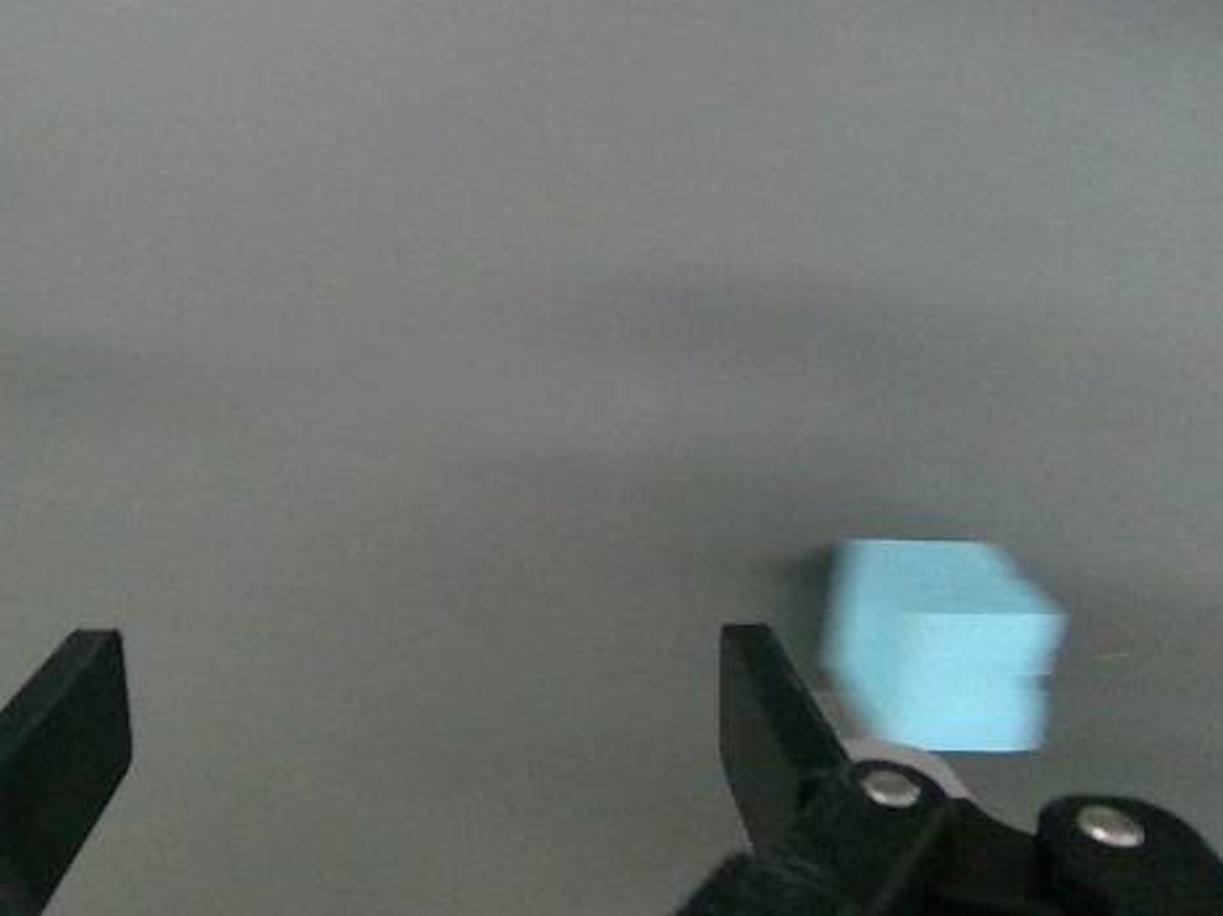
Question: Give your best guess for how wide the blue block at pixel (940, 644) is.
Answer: 8.9 centimetres.

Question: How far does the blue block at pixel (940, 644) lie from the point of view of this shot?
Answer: 39.3 centimetres.

